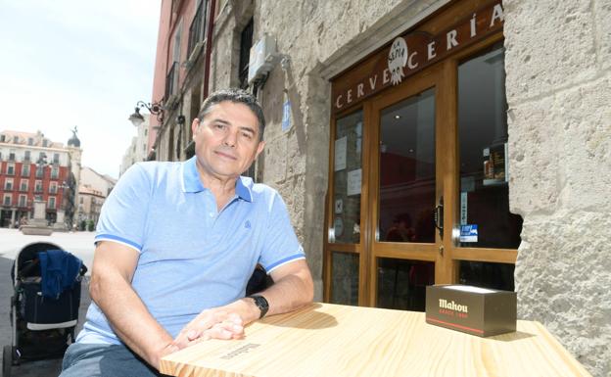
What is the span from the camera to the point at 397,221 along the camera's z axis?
335 cm

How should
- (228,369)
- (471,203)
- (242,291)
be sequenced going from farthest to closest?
(471,203), (242,291), (228,369)

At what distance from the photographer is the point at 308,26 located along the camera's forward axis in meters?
4.25

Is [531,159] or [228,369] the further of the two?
[531,159]

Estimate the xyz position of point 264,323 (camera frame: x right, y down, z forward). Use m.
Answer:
(-0.14, 0.46, 1.43)

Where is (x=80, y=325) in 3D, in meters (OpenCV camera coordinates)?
(-2.68, 1.64, 5.01)

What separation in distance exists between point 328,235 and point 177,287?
256 centimetres

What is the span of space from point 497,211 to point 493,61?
94 centimetres

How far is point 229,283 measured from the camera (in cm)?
179

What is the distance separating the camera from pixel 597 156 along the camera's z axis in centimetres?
171

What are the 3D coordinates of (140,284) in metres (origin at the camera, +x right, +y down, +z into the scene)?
(-0.66, 0.39, 1.69)

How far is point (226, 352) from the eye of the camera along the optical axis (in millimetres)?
1058

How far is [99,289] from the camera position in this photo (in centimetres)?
152

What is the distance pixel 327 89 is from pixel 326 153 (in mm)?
665

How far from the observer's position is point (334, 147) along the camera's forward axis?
13.7ft

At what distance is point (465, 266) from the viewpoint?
2.64 metres

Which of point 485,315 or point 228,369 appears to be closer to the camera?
point 228,369

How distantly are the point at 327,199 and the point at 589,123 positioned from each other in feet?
8.67

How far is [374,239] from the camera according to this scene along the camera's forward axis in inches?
139

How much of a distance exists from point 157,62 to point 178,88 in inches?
301

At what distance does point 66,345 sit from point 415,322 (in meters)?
3.41

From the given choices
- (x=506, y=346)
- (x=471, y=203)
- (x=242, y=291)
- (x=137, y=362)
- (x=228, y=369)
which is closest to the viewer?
(x=228, y=369)

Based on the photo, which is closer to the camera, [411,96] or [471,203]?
[471,203]
